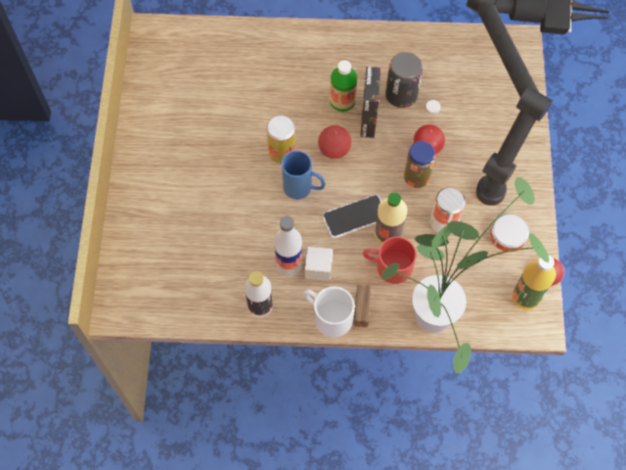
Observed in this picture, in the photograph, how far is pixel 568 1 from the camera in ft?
7.46

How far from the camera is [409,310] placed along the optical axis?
7.199ft

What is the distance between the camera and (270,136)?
2.25 metres

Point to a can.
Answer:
[447,208]

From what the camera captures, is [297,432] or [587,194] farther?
[587,194]

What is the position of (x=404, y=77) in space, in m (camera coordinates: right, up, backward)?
(0.217, 0.372, -2.295)

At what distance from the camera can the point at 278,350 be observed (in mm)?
2964

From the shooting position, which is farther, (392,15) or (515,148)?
(392,15)

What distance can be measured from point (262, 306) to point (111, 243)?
40.8cm

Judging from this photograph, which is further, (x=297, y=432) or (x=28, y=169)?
(x=28, y=169)

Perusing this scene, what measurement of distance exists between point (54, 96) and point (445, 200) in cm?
171.1

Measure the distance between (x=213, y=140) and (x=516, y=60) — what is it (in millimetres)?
750

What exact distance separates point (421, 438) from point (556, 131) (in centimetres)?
115.8

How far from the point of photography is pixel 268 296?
2.10 m

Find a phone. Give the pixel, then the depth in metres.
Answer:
(352, 216), 2.282 metres

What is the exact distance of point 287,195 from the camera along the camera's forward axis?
7.581 feet

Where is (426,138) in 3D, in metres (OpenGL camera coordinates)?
(0.271, 0.229, -2.301)

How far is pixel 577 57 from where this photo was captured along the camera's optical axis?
3.41 metres

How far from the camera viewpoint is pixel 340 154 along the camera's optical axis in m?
2.31
